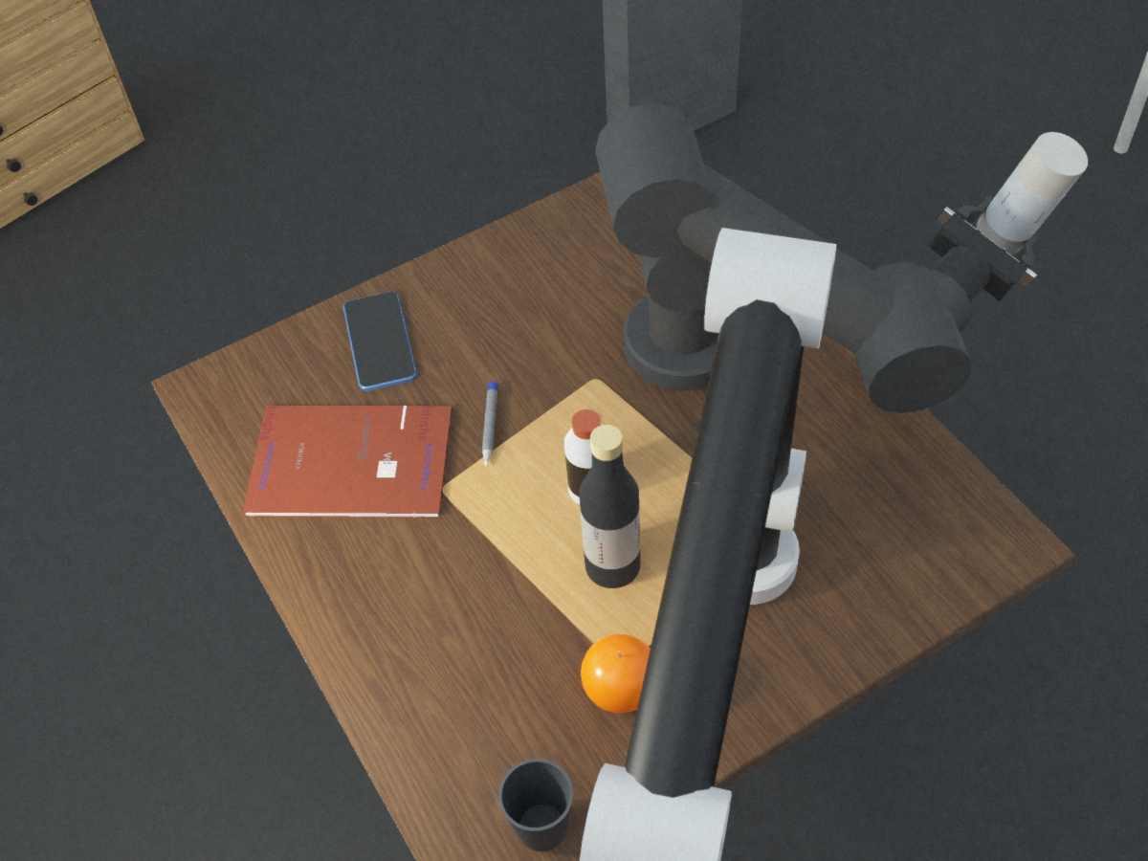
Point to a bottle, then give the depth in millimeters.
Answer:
[609, 513], 1318 millimeters

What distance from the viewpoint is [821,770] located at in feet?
6.680

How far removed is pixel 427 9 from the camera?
3216 mm

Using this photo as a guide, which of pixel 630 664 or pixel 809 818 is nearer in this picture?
pixel 630 664

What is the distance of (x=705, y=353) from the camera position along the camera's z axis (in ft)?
5.174

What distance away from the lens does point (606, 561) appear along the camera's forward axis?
138.8 cm

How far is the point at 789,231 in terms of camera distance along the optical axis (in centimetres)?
138.1

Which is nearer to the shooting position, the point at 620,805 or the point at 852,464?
the point at 620,805

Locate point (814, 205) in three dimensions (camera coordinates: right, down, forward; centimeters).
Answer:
(49.3, -46.2, 275.7)

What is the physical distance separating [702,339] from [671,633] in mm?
688

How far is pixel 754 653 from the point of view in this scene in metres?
1.381

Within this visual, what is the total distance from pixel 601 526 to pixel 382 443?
34.0 cm

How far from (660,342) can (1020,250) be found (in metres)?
0.419

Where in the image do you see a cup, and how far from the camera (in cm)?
[537, 803], 128.9 cm

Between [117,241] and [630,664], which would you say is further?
[117,241]

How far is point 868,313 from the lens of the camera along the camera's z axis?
1377 millimetres

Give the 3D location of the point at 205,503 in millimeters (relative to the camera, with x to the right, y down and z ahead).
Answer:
(-655, 130, 2387)

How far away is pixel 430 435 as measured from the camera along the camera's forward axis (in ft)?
5.107

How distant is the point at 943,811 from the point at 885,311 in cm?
94.6
